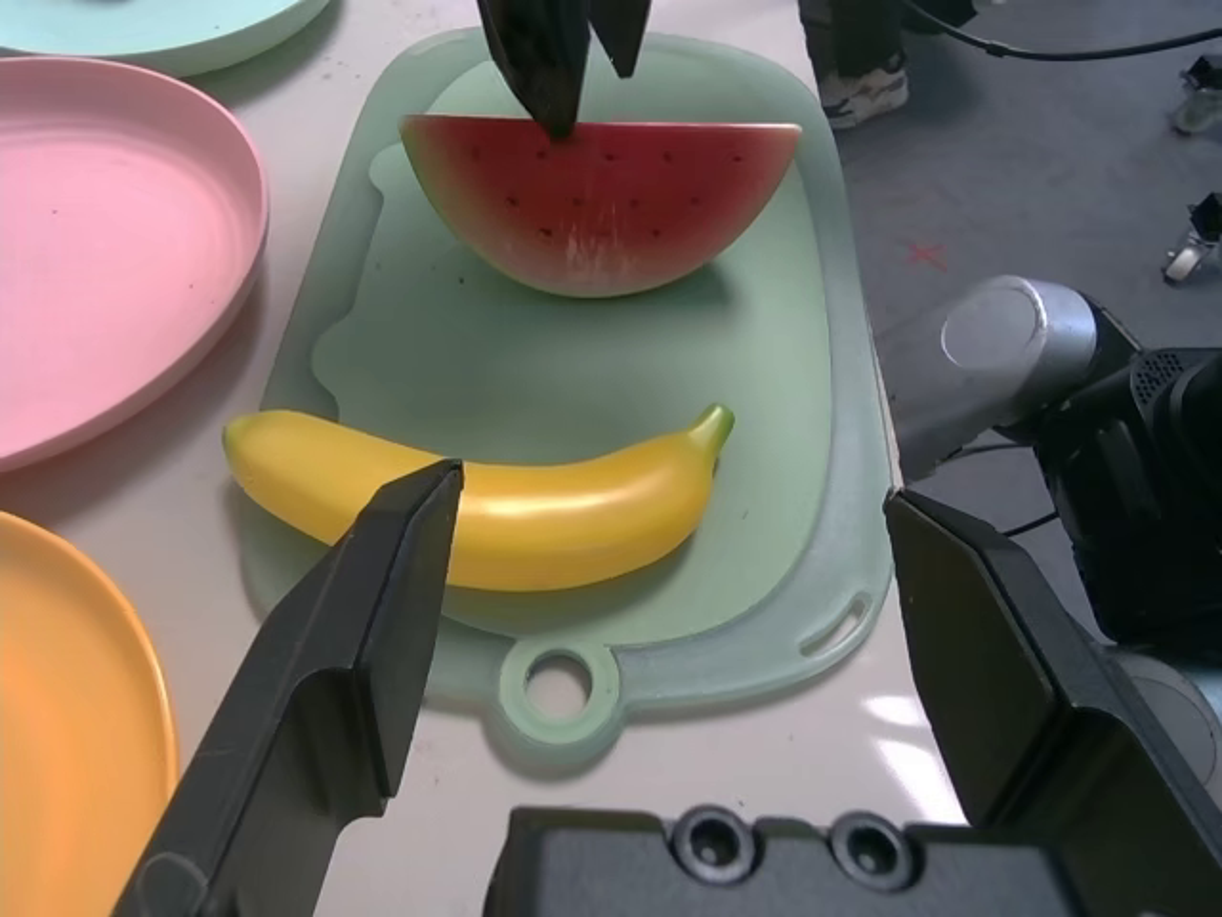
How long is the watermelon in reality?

4.4 inches

